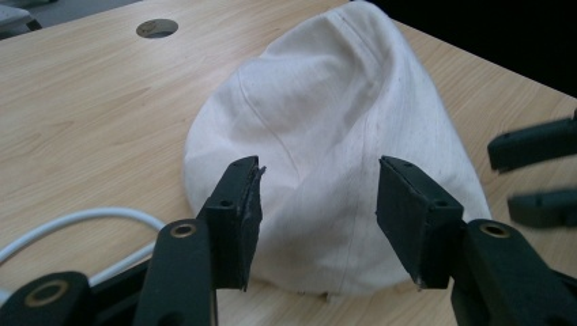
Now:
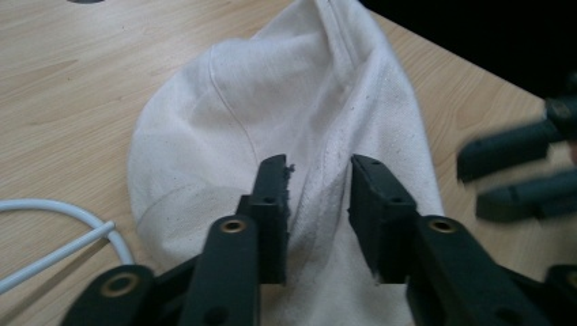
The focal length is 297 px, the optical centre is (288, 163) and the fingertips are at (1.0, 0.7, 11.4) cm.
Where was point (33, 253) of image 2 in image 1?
[118, 253]
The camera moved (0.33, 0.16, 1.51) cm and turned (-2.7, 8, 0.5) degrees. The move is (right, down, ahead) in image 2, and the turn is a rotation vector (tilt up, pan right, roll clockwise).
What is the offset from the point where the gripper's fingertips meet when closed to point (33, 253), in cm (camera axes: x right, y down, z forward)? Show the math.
Match in image 1: (118, 253)
Lens distortion: small
Without the rotation = (118, 253) rotated by (2.7, -8, -0.5) degrees = (62, 248)
Parallax in x = 62 − 33 = 29 px
Pixels from centre = 62 − 288 = -226 px
Depth = (focal length × move right − pixels from centre × move ahead) / parallax = (297 × 0.33 − (-226) × 1.51) / 29 = (98.01 − (-341.26)) / 29 = 439.27 / 29 = 15.1 cm
Right of the camera ≈ -13.2 cm
Down from the camera ≈ 4.6 cm
Offset = (right, down, depth) − fingertips = (-13.2, 4.6, 15.1) − (1.0, 0.7, 11.4) = (-14.2, 3.9, 3.7) cm
Between the fingers? no
